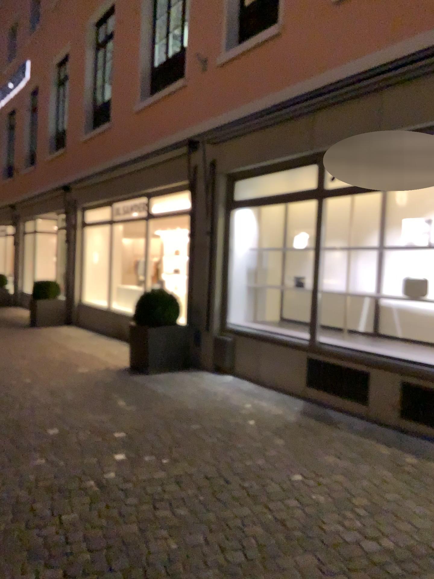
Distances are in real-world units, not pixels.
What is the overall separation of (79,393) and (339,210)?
10.6 feet

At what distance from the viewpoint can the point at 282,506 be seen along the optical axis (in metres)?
2.73

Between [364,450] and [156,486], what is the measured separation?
1.56 metres

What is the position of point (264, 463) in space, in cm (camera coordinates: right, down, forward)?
(33, 123, 331)

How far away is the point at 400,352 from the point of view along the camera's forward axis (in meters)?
4.29

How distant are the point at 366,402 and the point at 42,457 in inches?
108

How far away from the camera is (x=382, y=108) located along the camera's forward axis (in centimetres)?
414

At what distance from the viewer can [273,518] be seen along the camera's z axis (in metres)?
2.61

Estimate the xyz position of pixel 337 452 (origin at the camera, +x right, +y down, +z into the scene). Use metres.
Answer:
(0.87, 1.22, 3.52)

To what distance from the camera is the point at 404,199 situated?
4500 millimetres

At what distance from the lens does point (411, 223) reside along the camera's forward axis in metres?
4.55

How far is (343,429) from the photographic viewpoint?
4016 mm

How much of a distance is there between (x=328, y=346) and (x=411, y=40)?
8.93 feet

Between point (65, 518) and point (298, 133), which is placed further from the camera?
point (298, 133)

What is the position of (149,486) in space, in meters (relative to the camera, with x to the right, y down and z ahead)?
(-0.41, 1.24, 2.97)

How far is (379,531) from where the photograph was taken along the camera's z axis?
2.48 m

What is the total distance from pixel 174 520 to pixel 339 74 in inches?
151

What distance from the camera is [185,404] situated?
4590 mm

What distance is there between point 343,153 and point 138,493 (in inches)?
135
